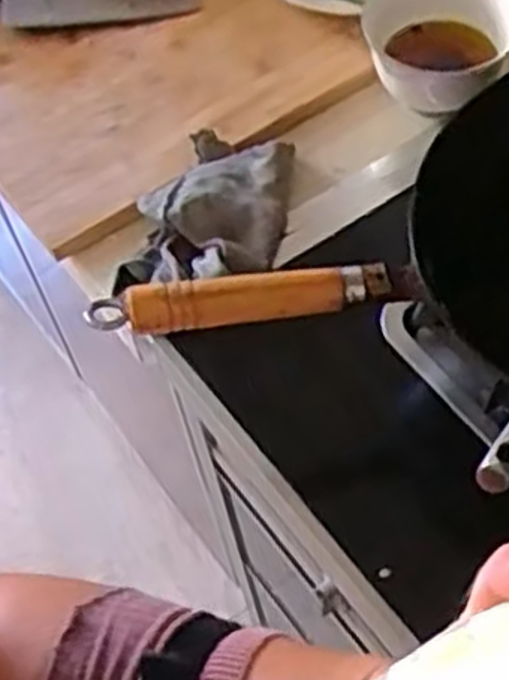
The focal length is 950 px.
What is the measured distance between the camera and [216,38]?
3.040 ft

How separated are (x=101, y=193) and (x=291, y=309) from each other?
0.956ft

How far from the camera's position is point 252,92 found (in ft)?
2.91

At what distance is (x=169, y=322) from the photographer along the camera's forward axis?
0.60 m

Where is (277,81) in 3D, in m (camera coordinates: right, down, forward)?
(0.022, -0.226, 0.898)

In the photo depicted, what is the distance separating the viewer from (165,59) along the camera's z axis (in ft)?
3.01

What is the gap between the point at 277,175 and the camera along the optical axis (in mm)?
833

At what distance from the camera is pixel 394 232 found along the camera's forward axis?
823 mm

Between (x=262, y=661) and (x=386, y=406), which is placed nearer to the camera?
(x=262, y=661)

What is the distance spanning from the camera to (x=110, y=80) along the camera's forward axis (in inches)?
36.27

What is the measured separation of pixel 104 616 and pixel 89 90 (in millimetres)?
636

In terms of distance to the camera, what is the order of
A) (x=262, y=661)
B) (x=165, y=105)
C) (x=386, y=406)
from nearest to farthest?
(x=262, y=661) → (x=386, y=406) → (x=165, y=105)

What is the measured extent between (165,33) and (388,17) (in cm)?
20.8

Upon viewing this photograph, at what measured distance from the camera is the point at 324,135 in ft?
2.90

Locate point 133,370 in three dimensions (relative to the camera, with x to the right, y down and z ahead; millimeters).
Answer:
(-226, 62, 1817)

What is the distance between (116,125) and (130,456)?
2.313ft

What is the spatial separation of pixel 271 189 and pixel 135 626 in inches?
20.06

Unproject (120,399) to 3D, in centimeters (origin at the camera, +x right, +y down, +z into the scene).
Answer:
(-25.5, 11.6, 182.9)

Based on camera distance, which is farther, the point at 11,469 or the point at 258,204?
the point at 11,469

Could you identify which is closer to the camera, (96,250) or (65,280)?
(96,250)

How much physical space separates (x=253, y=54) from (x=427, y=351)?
329 mm

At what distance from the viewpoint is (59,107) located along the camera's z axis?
35.54 inches

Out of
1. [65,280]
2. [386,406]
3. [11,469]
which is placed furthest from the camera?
[65,280]
